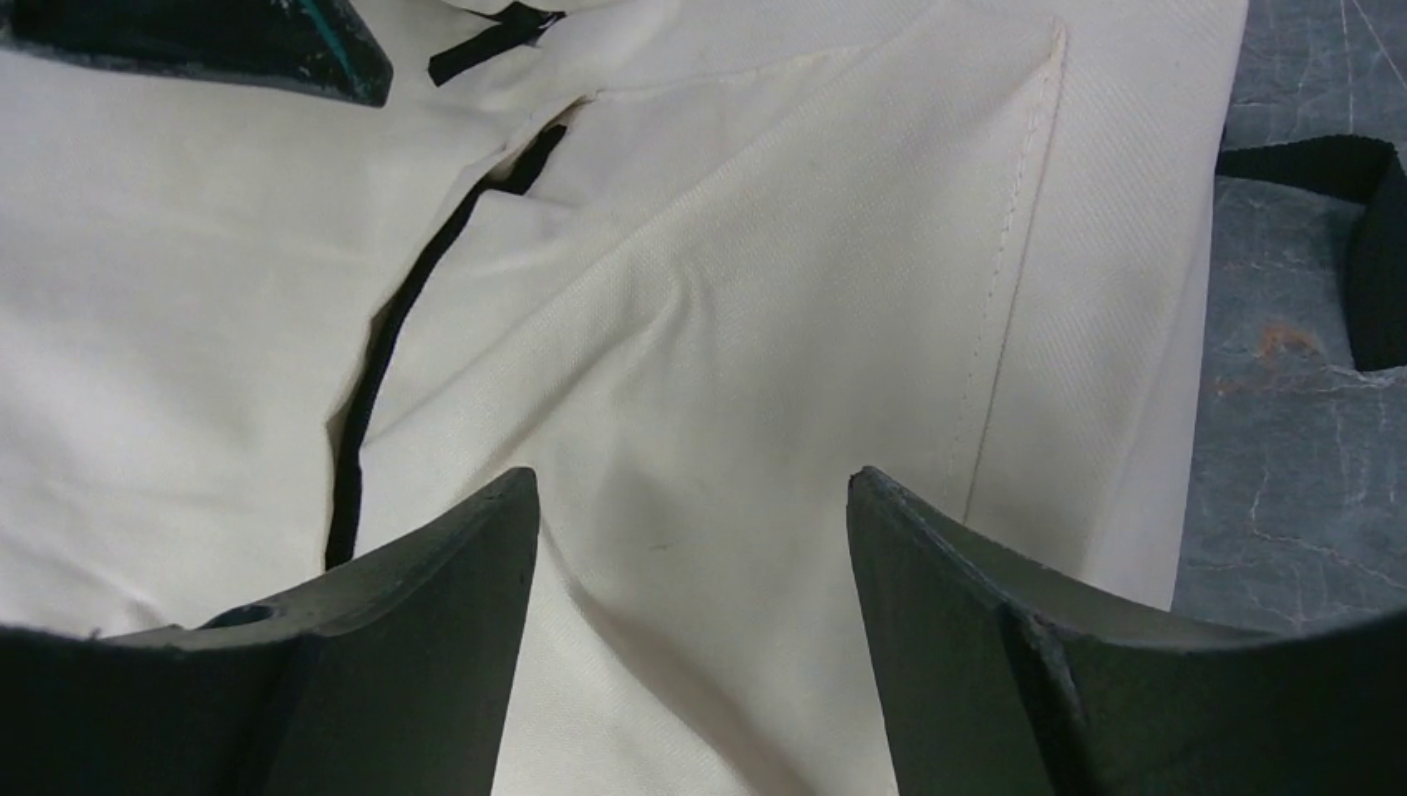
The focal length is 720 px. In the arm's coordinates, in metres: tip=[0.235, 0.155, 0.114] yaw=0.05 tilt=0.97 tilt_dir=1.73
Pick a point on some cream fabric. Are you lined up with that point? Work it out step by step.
Cream fabric: at (842, 261)
Spot straight below the gripper: (712, 476)
Gap right in the image ≈ 0.032 m
Gap up in the image ≈ 0.051 m
Image right, in the arm's axes = (cos(yaw), sin(yaw)) = (cos(0.05), sin(0.05)) = (0.999, 0.050)
Image up, in the arm's axes = (-sin(yaw), cos(yaw)) = (-0.050, 0.999)
Move = gap right * image right + gap up * image up = 0.032 * (0.999, 0.050) + 0.051 * (-0.050, 0.999) = (0.029, 0.053) m
Goal = tip + move = (0.235, 0.155) + (0.029, 0.053) = (0.264, 0.208) m
Distance to move = sqrt(0.029^2 + 0.053^2) = 0.060 m
Lined up (within 0.02 m)? 0.060 >= 0.02, so no
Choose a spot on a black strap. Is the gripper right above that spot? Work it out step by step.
Black strap: at (1346, 166)
Spot straight below the gripper: (712, 476)
Gap right in the image ≈ 0.195 m
Gap up in the image ≈ 0.099 m
Image right, in the arm's axes = (cos(yaw), sin(yaw)) = (cos(0.05), sin(0.05)) = (0.999, 0.050)
Image up, in the arm's axes = (-sin(yaw), cos(yaw)) = (-0.050, 0.999)
Move = gap right * image right + gap up * image up = 0.195 * (0.999, 0.050) + 0.099 * (-0.050, 0.999) = (0.190, 0.109) m
Goal = tip + move = (0.235, 0.155) + (0.190, 0.109) = (0.425, 0.264) m
Distance to move = sqrt(0.190^2 + 0.109^2) = 0.219 m
Lined up (within 0.02 m)? 0.219 >= 0.02, so no
